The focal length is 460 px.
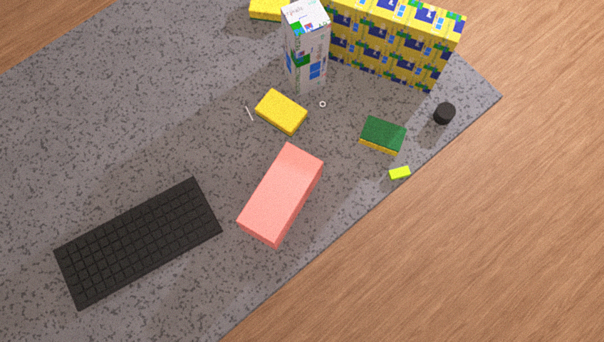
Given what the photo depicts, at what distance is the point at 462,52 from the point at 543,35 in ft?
1.26

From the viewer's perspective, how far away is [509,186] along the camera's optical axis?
1857 mm

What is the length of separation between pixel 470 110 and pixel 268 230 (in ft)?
1.69

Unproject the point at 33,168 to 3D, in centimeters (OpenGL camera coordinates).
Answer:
(-55.3, 0.5, -94.7)

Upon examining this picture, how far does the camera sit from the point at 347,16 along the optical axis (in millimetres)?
867

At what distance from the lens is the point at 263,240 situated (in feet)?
2.83

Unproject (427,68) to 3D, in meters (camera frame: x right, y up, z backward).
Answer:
(0.251, 0.206, -0.921)

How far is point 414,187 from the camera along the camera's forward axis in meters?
1.85

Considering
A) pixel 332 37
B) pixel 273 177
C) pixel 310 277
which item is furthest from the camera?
pixel 310 277

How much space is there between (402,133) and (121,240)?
1.954 feet

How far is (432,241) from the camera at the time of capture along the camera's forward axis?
1786 millimetres

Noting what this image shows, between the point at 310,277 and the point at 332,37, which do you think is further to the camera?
the point at 310,277

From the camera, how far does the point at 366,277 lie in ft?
5.72

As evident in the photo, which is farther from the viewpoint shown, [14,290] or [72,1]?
[72,1]

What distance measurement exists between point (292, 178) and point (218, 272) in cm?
23.3

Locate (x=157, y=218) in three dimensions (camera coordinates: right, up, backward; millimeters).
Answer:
(-284, -93, -901)

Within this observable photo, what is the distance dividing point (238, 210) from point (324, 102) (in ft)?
0.96

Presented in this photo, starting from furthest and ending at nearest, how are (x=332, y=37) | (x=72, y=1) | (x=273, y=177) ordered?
(x=72, y=1)
(x=332, y=37)
(x=273, y=177)

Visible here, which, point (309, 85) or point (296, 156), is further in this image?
point (309, 85)

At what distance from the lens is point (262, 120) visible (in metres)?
0.98

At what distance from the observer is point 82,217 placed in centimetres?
91.6

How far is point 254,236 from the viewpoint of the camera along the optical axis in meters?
0.90

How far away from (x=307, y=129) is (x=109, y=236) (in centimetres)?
44.9
